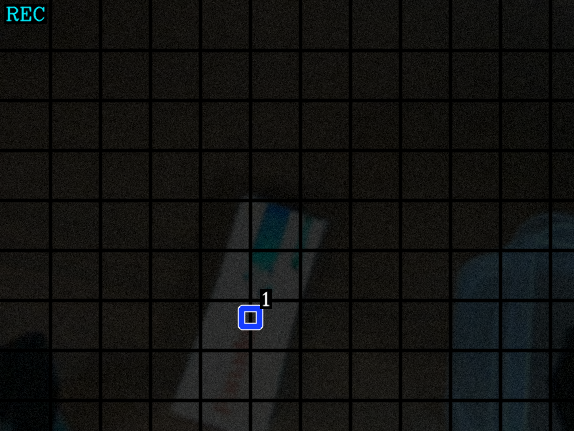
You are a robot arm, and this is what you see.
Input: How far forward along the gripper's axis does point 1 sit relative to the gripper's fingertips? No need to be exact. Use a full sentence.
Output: Moving straight along its axis, the tool tip reaches the level of point 1 after 15 cm.
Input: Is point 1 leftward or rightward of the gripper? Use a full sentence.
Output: Relative to the end effector, point 1 falls on the left.
